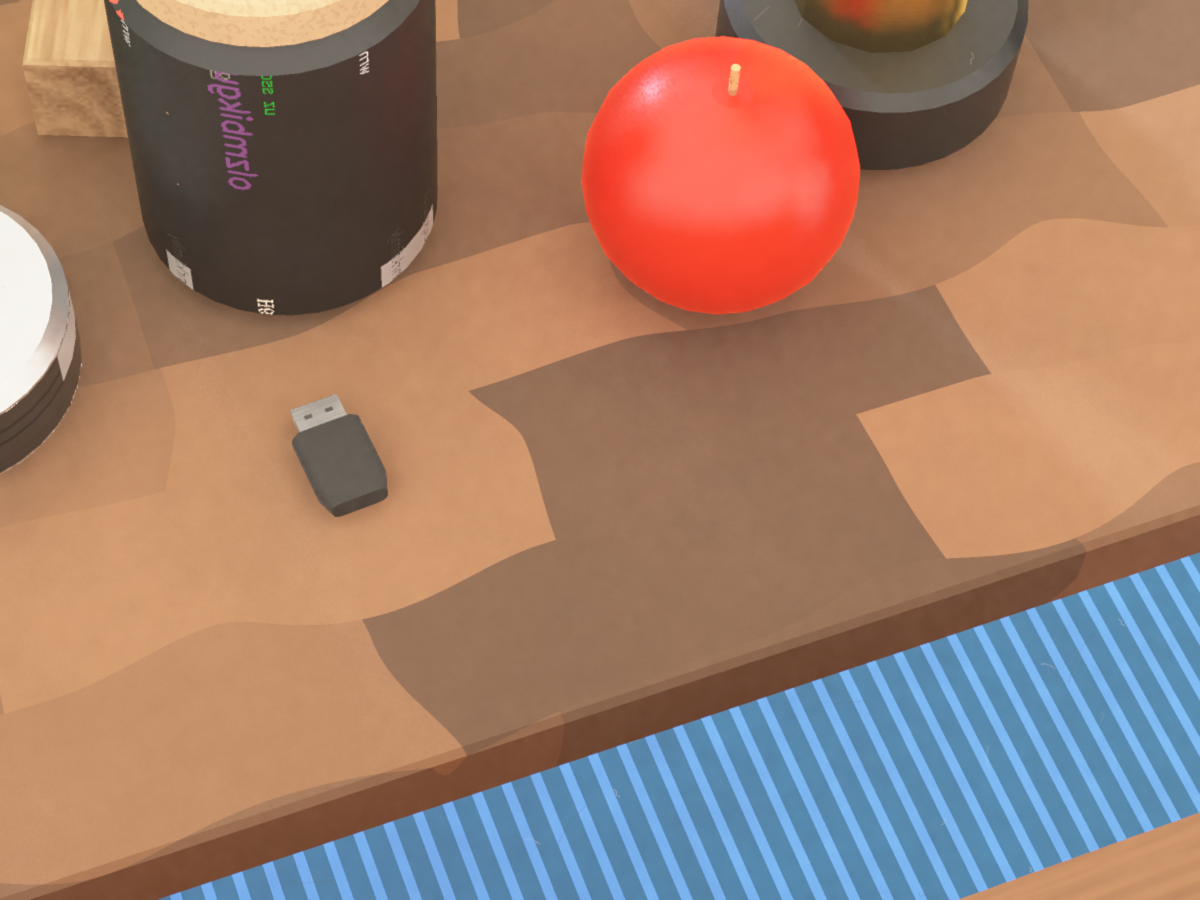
**Question:** what depth is the point at 185,240 at
**Answer:** 69.1 cm

**Question:** Camera-to-point at 888,602 range?
**Answer:** 67.4 cm

**Question:** How far away from the viewer does the plug at 338,457 sit?
**Answer:** 68.0 cm

**Question:** Report the point-to-point distance between the point at 827,71 and the plug at 338,457.
**Answer:** 18.7 cm

**Question:** What depth does the camera see the cube at 72,70 at?
**Answer:** 72.0 cm

**Question:** Find the distance between the point at 666,123 and the camera.
**Answer:** 67.1 cm

**Question:** Looking at this photo, what's the depth of the point at 901,132?
**Answer:** 73.5 cm

